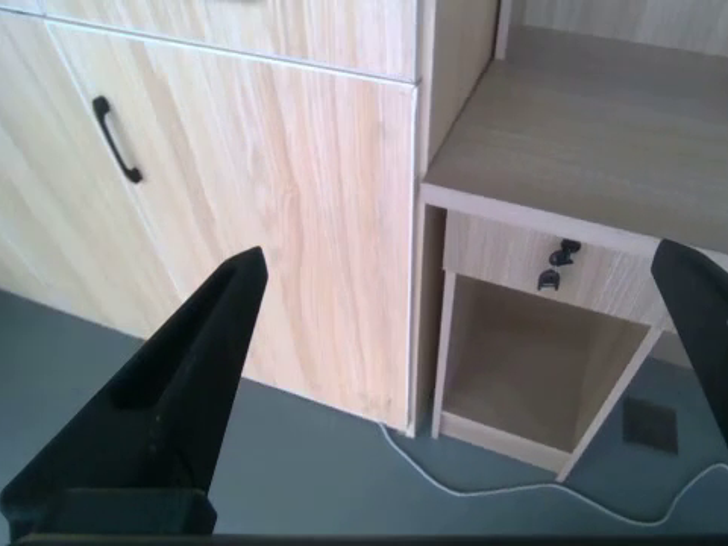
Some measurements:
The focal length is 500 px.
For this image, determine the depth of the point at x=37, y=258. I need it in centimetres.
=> ~112.0cm
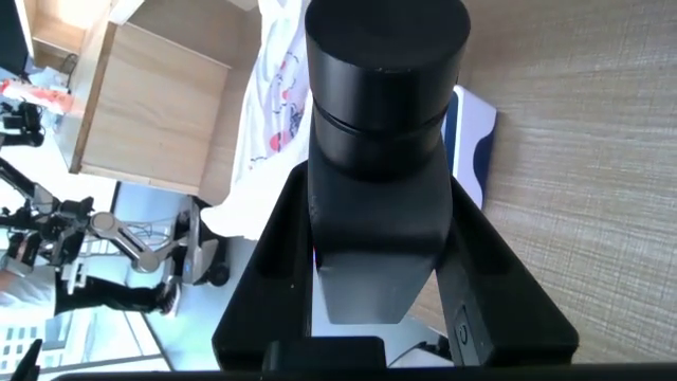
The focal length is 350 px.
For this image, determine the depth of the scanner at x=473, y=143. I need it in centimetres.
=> ~29.7cm
